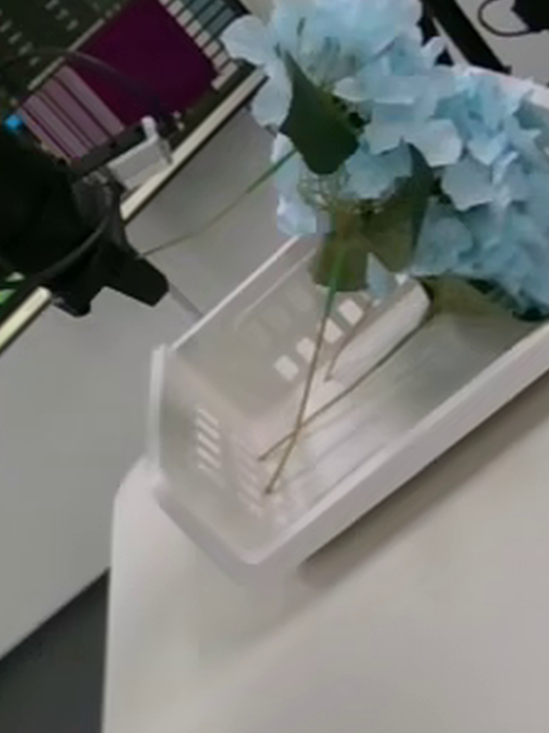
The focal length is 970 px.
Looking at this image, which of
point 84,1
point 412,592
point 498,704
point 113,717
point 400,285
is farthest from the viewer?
point 84,1

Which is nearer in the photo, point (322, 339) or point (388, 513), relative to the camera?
point (388, 513)

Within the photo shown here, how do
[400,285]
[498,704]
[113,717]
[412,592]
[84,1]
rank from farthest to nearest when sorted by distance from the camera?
[84,1] > [400,285] > [113,717] > [412,592] > [498,704]

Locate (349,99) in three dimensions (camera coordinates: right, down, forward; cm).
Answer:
(4.7, -17.2, 62.0)

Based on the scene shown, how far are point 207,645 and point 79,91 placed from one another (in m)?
1.645

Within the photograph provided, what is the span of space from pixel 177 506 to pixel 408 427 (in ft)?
0.575

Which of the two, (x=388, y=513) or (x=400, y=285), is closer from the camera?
(x=388, y=513)

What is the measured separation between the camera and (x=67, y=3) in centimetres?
206.3

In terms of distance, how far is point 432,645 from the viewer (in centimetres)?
53.8

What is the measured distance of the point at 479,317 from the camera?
0.723 m

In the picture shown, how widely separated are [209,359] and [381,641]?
35.7cm

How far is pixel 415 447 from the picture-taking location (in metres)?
0.622

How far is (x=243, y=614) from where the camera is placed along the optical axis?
0.690m

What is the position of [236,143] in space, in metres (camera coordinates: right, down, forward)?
(-0.097, -0.557, 2.385)

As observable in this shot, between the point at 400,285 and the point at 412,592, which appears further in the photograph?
the point at 400,285

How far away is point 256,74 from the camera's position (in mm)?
2242

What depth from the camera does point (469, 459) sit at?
0.635 meters

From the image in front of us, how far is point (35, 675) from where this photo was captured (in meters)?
2.730

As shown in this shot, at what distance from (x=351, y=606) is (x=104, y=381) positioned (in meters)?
2.074

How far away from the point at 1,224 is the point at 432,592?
0.352 metres

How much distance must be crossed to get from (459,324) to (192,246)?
5.824ft

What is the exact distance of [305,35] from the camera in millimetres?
604

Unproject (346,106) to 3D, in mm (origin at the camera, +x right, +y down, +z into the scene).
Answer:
(46, -170, 632)
